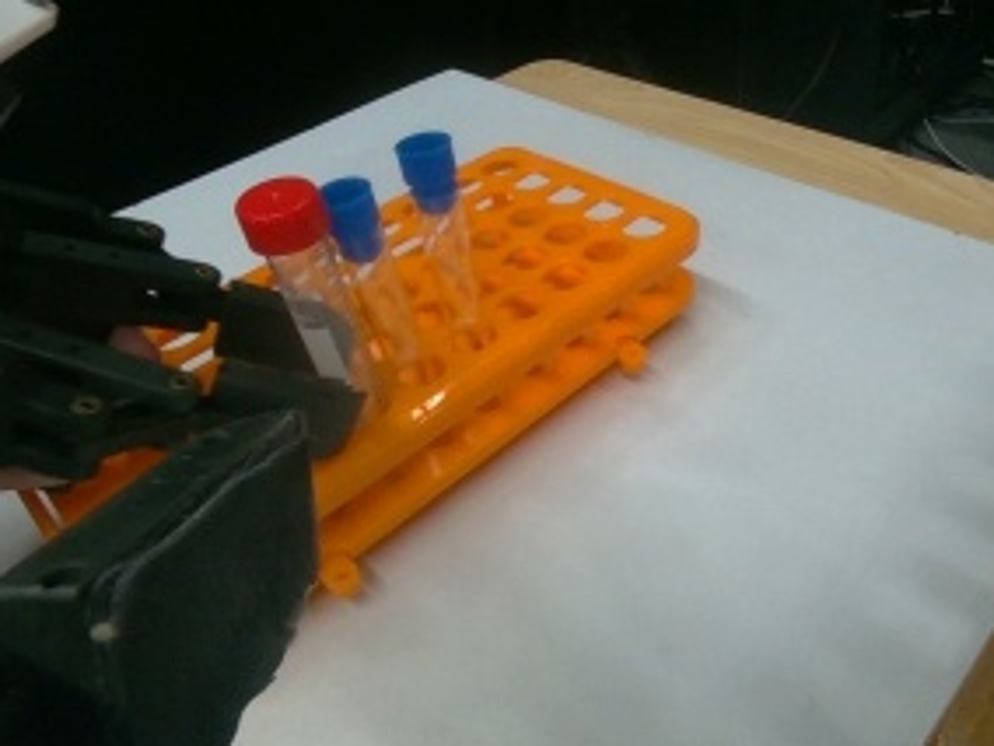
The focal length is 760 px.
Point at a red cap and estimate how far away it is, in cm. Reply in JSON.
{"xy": [281, 208], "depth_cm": 18.3}
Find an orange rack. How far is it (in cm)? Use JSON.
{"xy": [579, 246], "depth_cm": 29.7}
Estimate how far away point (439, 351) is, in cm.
25.7
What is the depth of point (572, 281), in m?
0.291
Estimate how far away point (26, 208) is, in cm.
20.7
